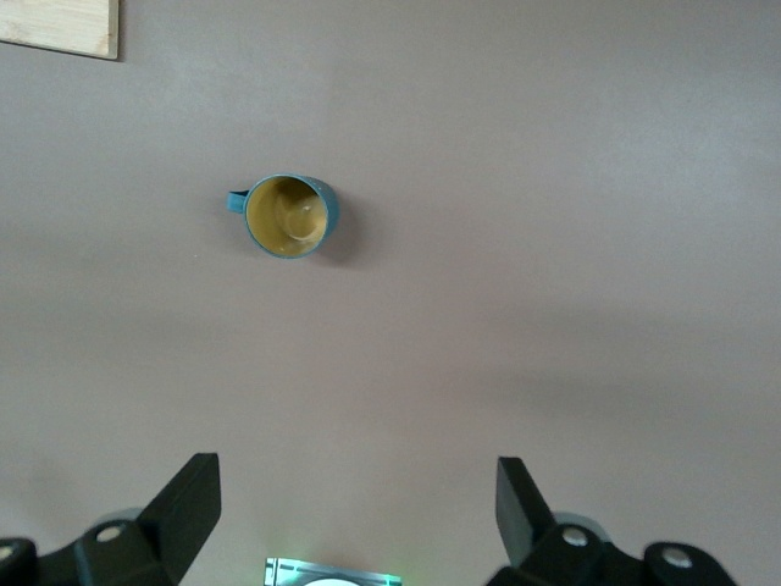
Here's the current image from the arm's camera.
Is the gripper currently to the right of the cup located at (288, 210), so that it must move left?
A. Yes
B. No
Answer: A
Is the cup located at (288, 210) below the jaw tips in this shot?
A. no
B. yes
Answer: A
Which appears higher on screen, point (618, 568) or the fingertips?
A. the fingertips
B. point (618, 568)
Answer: A
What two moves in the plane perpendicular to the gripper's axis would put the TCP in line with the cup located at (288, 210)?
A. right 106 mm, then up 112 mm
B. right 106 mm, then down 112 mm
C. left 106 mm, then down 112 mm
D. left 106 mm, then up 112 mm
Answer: D
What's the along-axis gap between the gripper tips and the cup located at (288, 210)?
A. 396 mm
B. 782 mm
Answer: A
